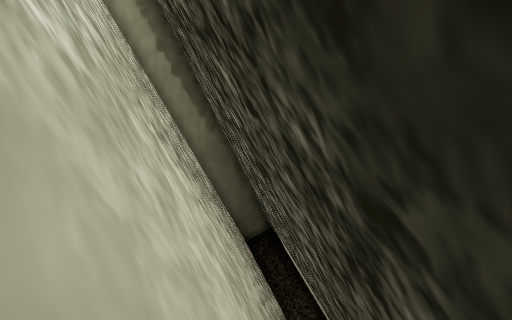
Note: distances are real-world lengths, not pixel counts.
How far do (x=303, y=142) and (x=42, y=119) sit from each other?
0.28 meters

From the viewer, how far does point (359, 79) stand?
23.9 centimetres

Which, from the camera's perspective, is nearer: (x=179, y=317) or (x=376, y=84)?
(x=376, y=84)

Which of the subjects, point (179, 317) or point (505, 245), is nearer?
point (505, 245)

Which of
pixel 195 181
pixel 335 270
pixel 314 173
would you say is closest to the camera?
pixel 314 173

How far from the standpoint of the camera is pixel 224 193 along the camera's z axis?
79.53 inches

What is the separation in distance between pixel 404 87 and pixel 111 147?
21.7 cm

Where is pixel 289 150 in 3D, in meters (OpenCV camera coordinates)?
(0.039, -0.011, 0.566)

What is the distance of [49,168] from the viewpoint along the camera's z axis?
193mm

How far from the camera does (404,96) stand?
201 millimetres

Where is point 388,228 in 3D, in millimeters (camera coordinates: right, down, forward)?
(91, 47, 334)

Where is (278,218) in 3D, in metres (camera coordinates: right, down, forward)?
(0.067, 0.175, 1.453)

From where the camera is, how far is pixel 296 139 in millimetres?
487

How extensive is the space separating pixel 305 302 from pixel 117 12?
1298 millimetres

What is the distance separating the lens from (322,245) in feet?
2.47

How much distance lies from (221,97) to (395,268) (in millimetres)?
774

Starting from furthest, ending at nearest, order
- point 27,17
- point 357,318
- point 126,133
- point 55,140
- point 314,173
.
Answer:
point 357,318, point 314,173, point 126,133, point 27,17, point 55,140

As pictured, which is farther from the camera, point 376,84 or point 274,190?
point 274,190

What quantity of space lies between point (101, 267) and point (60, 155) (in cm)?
5.8

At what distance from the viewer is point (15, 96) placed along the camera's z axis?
0.20 metres

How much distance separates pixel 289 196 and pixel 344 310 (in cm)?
31.0

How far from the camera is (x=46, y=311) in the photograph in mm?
130

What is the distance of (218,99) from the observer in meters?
1.21
